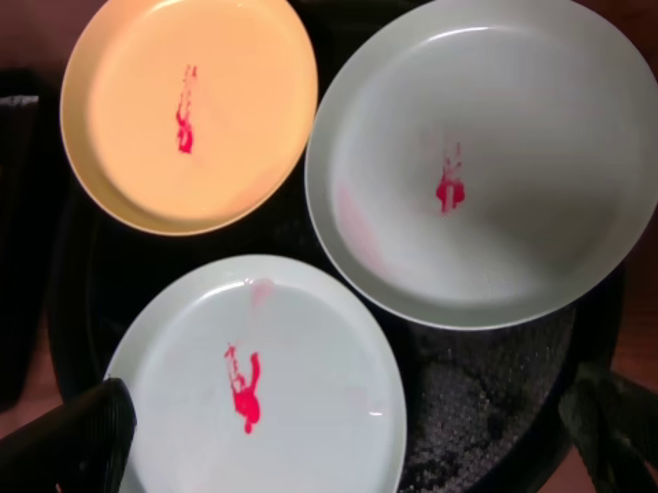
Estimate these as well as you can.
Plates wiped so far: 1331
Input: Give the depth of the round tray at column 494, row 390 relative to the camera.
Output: ~23.7 centimetres.
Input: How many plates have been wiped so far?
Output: 1331 plates
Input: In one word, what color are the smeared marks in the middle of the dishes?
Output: red
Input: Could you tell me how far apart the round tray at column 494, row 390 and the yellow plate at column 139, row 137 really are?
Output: ~28.5 centimetres.
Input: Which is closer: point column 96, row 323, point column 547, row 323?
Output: Point column 547, row 323.
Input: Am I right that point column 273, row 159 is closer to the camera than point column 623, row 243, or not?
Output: No.
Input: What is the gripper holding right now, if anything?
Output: nothing
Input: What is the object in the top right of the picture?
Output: a white plate
